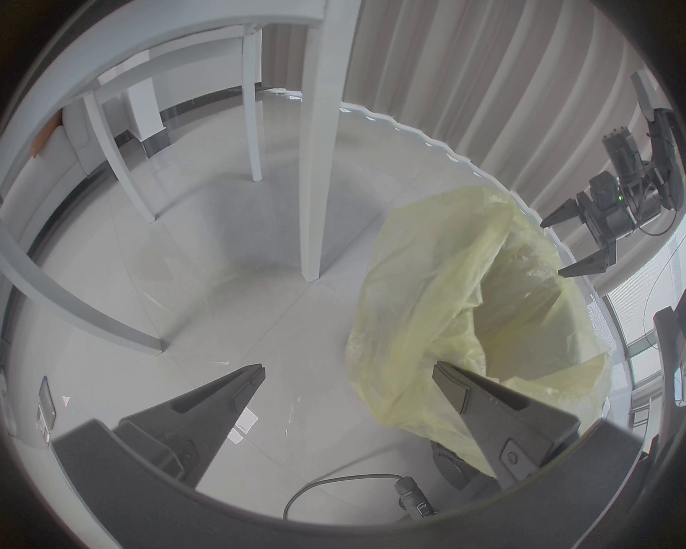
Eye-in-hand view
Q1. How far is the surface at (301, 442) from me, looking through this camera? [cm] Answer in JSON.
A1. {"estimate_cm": 21.7}

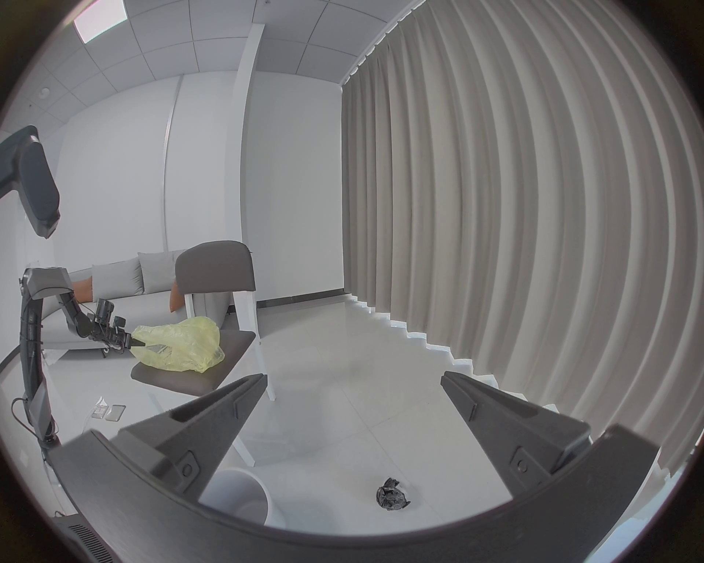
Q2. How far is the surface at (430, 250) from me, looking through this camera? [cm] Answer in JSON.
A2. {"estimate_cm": 125.0}

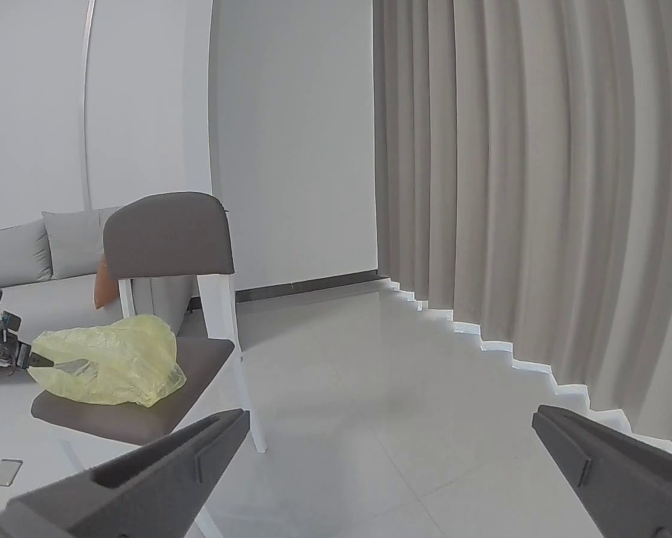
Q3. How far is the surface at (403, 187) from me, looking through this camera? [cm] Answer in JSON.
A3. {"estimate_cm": 189.4}

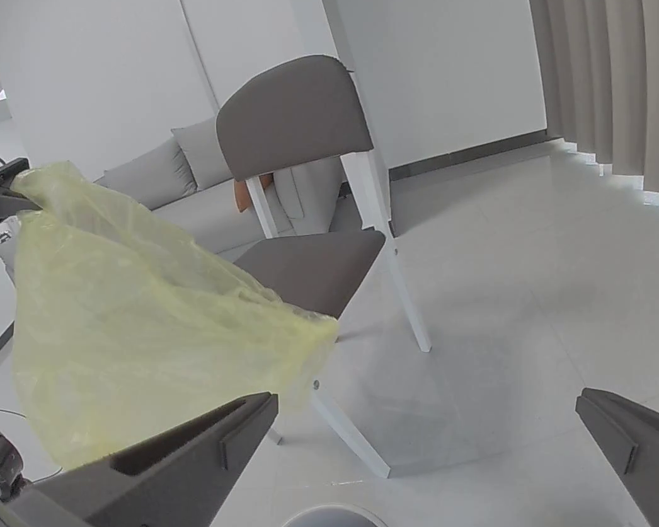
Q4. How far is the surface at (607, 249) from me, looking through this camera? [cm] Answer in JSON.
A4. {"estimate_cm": 84.3}

